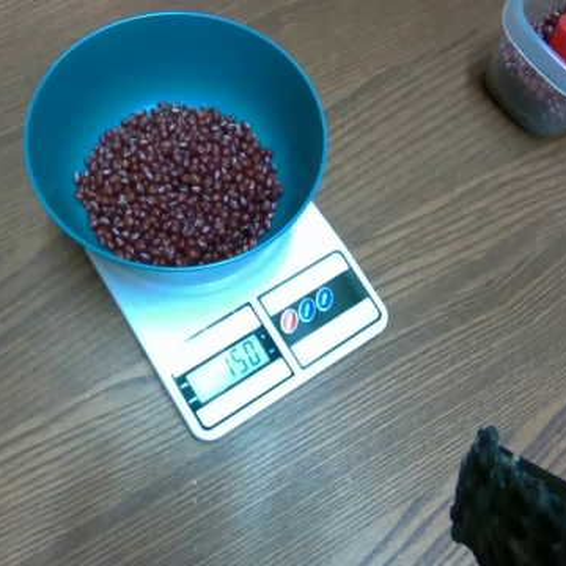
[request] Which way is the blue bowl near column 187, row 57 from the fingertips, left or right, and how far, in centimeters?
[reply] 2.4 cm to the left
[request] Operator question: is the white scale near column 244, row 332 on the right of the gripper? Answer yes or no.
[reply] yes
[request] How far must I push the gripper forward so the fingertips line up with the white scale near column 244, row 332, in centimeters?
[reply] around 21.3 cm
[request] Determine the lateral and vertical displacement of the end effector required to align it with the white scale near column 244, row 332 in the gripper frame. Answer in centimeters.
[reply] 1.3 cm to the right, 10.2 cm down
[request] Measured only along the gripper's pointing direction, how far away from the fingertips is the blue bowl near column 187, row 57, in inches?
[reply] around 11.5 in
